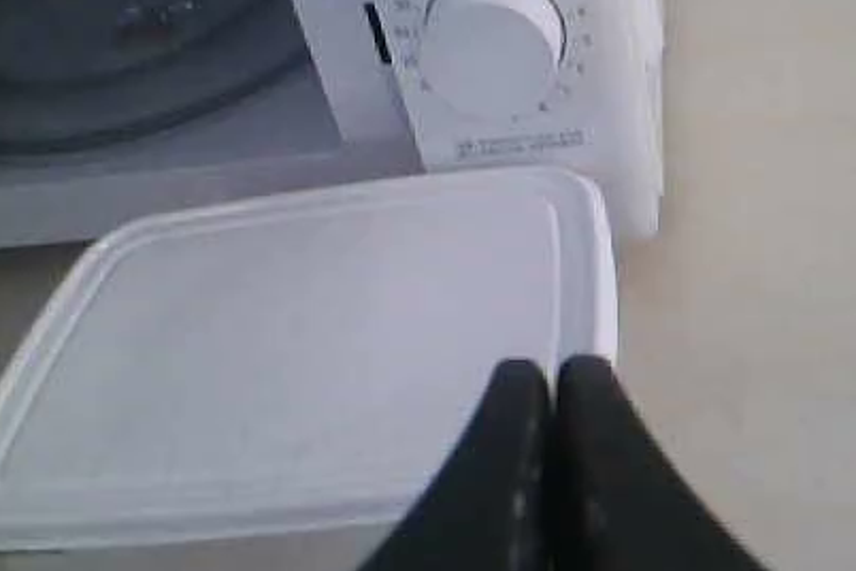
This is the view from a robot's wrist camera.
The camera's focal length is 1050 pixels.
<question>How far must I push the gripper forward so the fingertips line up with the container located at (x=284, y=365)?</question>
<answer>168 mm</answer>
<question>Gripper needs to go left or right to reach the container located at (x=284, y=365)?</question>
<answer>left</answer>
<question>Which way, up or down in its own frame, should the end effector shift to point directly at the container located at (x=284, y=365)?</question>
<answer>down</answer>
